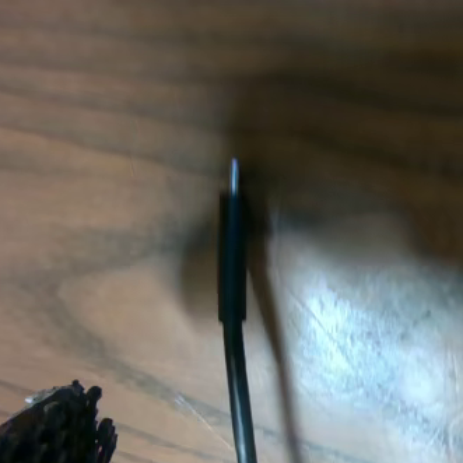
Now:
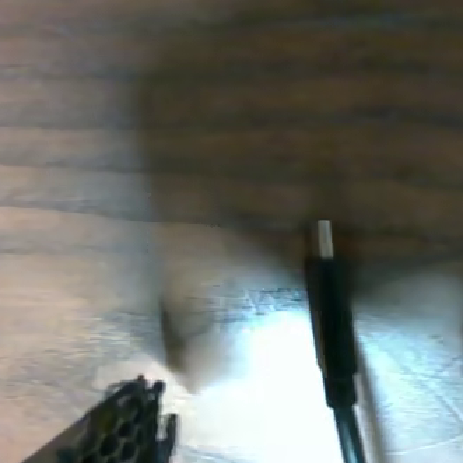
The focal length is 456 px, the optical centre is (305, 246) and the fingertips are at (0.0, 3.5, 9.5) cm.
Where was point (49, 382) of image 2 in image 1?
[25, 287]
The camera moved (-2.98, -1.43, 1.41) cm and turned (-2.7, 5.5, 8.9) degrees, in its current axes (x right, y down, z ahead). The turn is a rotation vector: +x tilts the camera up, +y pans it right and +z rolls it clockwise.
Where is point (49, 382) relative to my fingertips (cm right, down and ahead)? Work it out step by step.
Match in image 1: (25, 287)
Lens distortion: small
Without the rotation = (25, 287) rotated by (2.7, -5.5, -8.9) degrees = (-28, 316)
Disparity in x = -28 - 49 = -77 px
Pixels from centre = -28 - 305 = -333 px
Depth = (focal length · move right - pixels from centre · move ahead) / disparity = (456 · (-2.98) - (-333) · 1.41) / (-77) = (-1358.88 - (-469.53)) / (-77) = -889.35 / (-77) = 11.6 cm
Right of the camera = (x - centre x) · depth / focal length = (49 - 305) · 11.6 / 456 = -6.5 cm
Down from the camera = (y - centre y) · depth / focal length = (382 - 246) · 11.6 / 456 = 3.5 cm
Offset = (right, down, depth) - fingertips = (-6.5, 3.5, 11.6) - (0.0, 3.5, 9.5) = (-6.5, 0.0, 2.1) cm
Is that point where the fingertips would close? no
